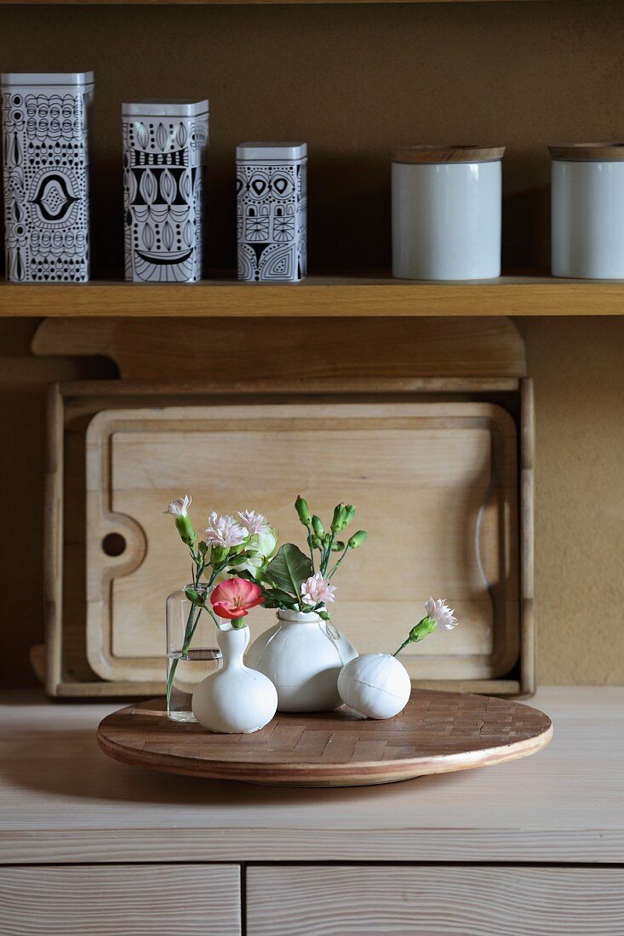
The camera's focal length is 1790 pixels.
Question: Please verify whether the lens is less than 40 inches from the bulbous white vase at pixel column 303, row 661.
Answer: no

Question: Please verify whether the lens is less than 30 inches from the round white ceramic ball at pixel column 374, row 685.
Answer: no

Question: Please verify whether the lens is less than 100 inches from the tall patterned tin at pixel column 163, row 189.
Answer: yes

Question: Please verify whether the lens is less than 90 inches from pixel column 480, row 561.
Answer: yes

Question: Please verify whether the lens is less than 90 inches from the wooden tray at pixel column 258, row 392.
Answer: yes

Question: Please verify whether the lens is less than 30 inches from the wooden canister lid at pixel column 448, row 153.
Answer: no

